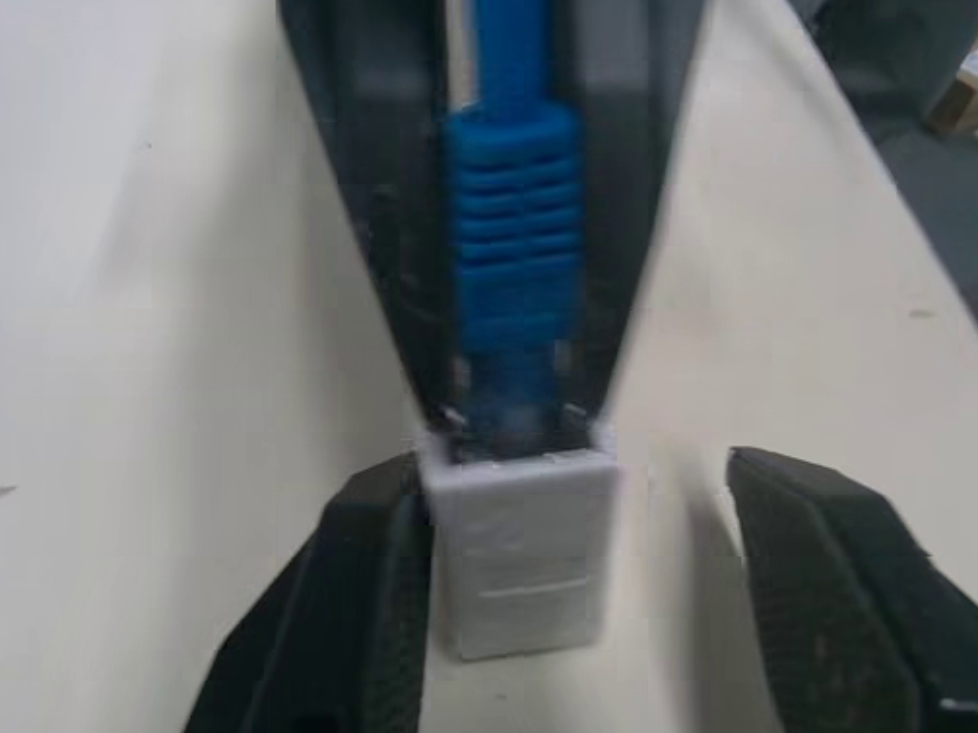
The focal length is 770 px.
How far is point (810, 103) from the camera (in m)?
0.172
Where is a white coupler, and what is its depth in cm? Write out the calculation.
Position in the image: (519, 553)
Edges: (437, 557), (608, 552)
Apparent span = √((608 - 437)² + (557 - 552)²) = 171 px
Real span ≈ 2.0 cm
Depth = focal length · real span / apparent span = 770 · 2.0 / 171 = 9.0 cm
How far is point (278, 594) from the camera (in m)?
0.074
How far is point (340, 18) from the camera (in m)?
0.069
